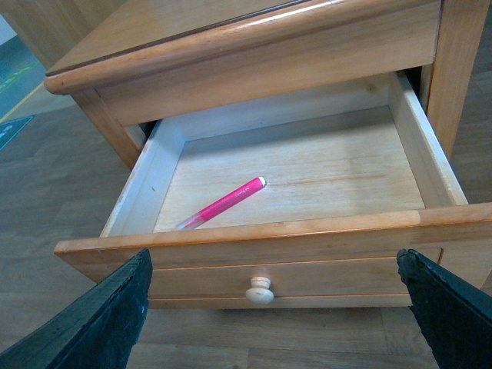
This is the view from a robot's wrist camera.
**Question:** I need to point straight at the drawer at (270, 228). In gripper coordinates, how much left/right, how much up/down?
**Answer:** 0.010 metres right, 0.074 metres down.

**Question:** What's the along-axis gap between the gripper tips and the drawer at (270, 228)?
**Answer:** 0.112 metres forward.

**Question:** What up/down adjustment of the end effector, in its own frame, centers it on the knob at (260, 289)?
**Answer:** 0.141 metres down.

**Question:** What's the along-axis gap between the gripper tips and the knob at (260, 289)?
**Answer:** 0.111 metres forward.

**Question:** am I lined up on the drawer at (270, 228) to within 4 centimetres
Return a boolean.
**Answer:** false

